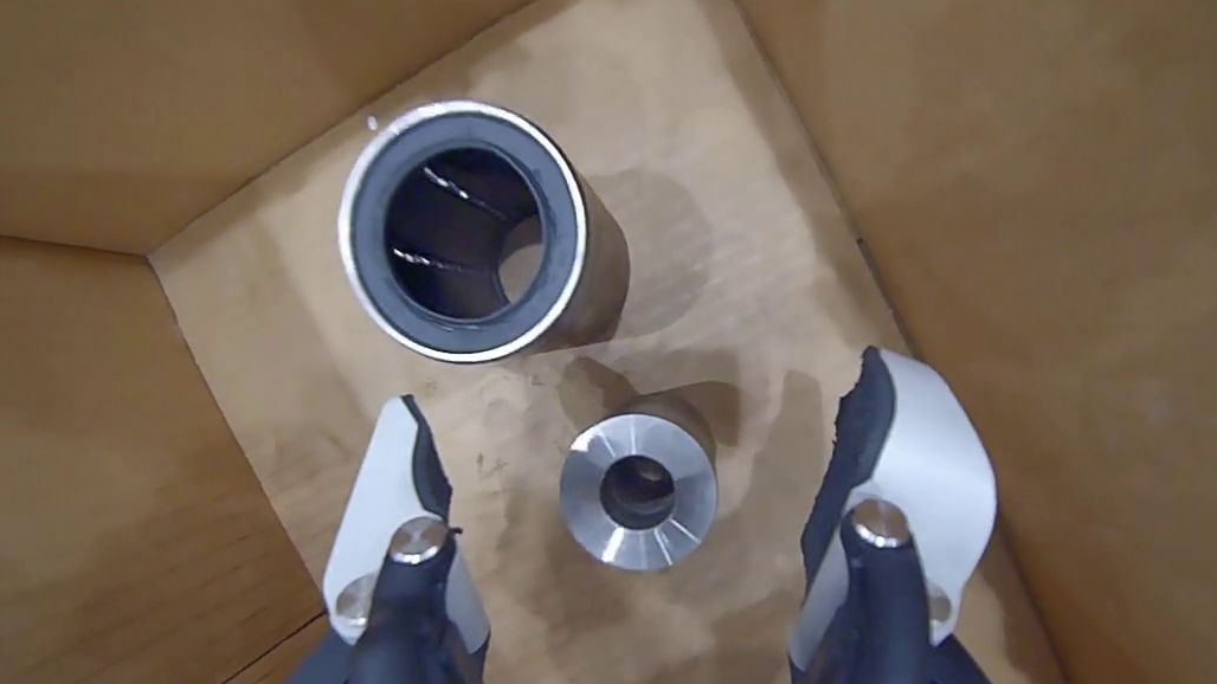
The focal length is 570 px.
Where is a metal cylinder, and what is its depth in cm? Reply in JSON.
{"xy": [477, 246], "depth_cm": 15.8}
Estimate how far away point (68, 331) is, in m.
0.156
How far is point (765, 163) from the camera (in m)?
0.171
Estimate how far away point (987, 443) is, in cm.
15.1
